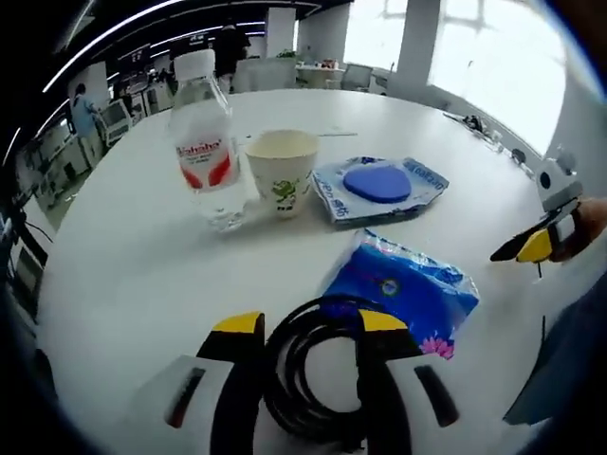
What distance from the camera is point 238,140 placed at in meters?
0.35

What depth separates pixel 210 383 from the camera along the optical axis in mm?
45

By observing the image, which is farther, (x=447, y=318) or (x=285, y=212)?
(x=285, y=212)

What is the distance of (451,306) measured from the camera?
129mm

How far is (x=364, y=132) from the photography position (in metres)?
0.42

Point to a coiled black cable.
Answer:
[318,365]

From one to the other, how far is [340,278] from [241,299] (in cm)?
8.6

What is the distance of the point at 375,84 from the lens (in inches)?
89.06

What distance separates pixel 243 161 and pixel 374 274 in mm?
260

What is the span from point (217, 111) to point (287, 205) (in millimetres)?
116

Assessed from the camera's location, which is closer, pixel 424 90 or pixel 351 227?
pixel 351 227

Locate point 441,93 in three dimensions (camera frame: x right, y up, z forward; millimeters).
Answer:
(1614, 1621, 1657)

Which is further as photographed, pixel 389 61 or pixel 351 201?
pixel 389 61

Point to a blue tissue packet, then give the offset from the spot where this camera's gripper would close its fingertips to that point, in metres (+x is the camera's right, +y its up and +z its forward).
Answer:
(404, 289), offset (0.081, -0.003, 0.023)

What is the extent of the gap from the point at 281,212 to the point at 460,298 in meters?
0.20

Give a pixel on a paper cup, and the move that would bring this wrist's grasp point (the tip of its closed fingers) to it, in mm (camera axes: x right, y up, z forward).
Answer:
(283, 171), offset (-21, 97, 43)

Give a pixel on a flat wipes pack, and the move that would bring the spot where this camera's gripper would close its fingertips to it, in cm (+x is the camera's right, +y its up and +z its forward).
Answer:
(377, 188), offset (9.2, 9.9, 12.6)

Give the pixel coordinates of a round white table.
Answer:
(114, 275)

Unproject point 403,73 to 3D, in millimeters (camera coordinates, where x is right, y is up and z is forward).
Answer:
(1342, 2181, 2023)

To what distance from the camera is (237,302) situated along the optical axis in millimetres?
154

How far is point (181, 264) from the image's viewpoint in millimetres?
171

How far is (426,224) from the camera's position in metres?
0.23

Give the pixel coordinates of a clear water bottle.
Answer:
(206, 152)
